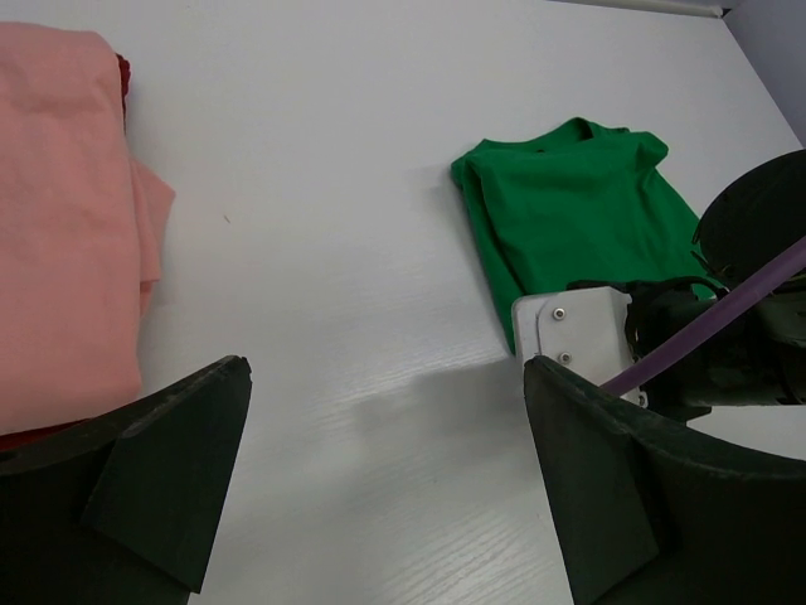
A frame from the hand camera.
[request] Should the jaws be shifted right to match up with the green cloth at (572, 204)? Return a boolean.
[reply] true
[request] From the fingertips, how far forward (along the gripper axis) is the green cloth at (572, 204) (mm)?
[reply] 262
